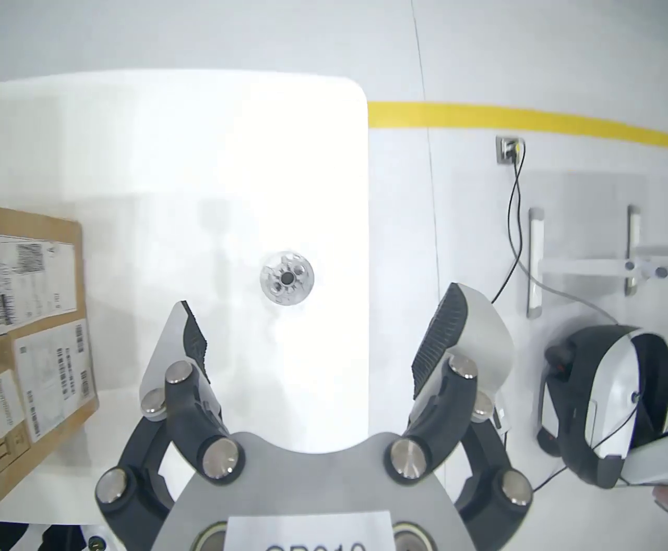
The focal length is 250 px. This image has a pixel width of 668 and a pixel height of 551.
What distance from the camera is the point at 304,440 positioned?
352mm

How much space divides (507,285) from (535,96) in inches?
32.97

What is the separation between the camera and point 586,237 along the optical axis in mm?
1106

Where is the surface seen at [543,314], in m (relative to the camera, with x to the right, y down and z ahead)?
(0.927, 0.182, 1.060)

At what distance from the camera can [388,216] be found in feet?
2.948

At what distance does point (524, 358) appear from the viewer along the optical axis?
105.4 centimetres

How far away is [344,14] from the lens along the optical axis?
0.838 meters

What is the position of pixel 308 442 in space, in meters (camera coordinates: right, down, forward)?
(-0.030, 0.239, 0.354)

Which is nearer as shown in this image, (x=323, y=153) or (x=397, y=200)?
(x=323, y=153)

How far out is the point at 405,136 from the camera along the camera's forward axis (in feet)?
2.922

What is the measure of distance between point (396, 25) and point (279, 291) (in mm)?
1158

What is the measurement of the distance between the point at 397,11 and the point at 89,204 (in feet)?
4.009

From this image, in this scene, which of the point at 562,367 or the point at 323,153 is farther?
the point at 562,367

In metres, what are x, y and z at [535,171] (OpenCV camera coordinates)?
(0.868, -0.427, 1.016)

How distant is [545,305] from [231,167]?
1328mm

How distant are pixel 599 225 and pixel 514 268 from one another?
0.589 m

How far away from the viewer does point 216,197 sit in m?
0.300

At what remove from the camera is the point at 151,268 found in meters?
0.294

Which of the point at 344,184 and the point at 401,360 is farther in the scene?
the point at 401,360

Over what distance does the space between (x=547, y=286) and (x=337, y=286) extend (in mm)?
1189

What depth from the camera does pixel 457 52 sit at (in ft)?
3.043
